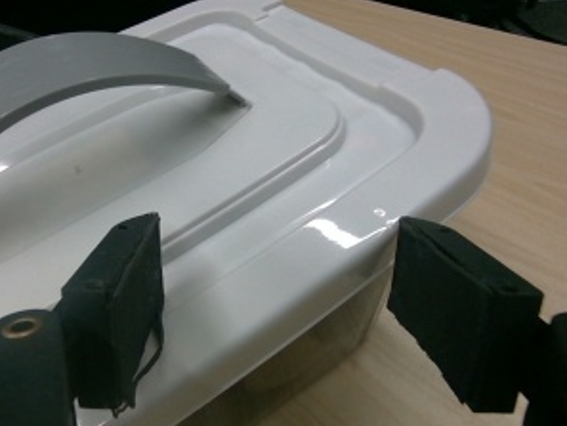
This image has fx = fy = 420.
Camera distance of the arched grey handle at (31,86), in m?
0.094 meters.
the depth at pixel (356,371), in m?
0.216 meters.
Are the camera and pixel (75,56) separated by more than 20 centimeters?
No.
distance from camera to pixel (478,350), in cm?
7.1 centimeters.
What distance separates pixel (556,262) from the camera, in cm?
24.9 centimeters.
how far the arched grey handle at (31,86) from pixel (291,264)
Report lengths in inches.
3.0 inches.
